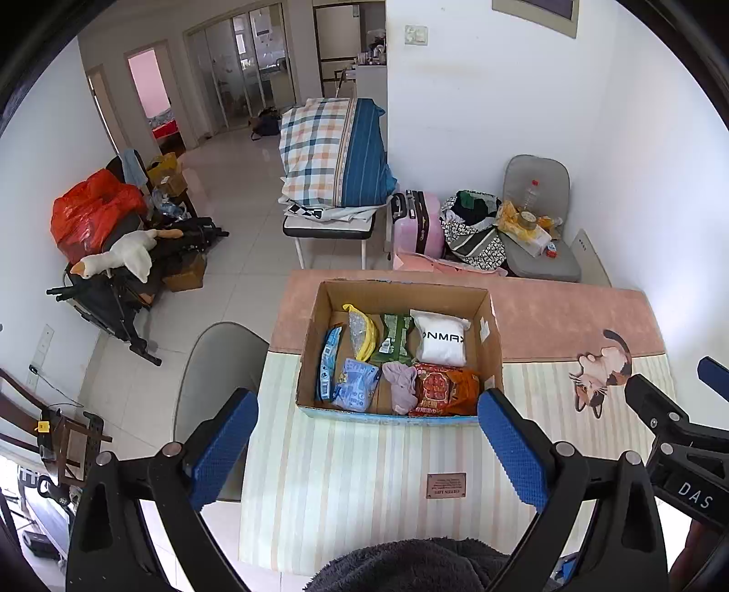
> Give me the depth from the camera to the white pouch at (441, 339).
0.539 metres.
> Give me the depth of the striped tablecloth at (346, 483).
0.453 metres.
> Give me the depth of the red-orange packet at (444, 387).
0.510 metres.
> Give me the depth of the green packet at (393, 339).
0.559 metres.
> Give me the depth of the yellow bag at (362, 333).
0.575 metres.
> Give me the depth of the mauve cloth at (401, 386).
0.509 metres.
